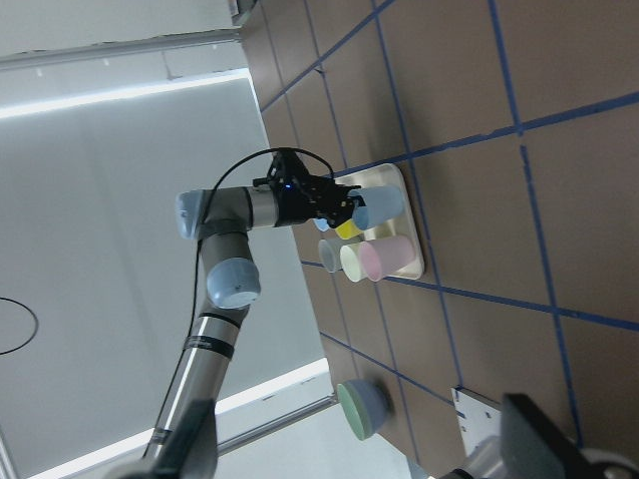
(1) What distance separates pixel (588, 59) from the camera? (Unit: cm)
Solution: 47.0 centimeters
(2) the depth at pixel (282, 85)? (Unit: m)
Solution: 1.166 meters
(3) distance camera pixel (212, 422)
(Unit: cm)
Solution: 14.2 centimeters
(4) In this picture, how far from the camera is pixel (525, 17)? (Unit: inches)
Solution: 20.4 inches
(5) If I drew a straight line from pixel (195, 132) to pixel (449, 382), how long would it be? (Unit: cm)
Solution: 144.7 centimeters
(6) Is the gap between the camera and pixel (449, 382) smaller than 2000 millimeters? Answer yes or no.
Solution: yes
